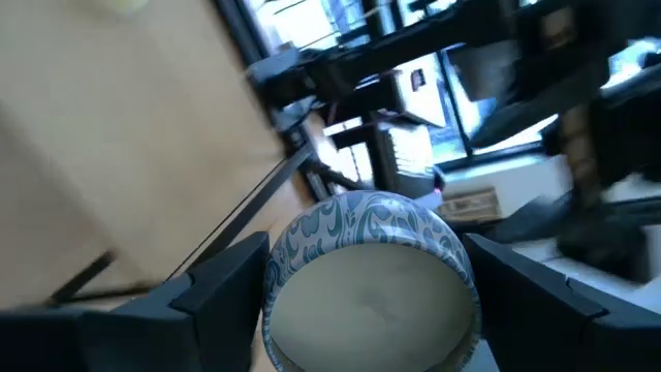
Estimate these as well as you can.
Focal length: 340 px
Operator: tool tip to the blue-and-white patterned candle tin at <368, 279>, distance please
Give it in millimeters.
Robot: 16mm
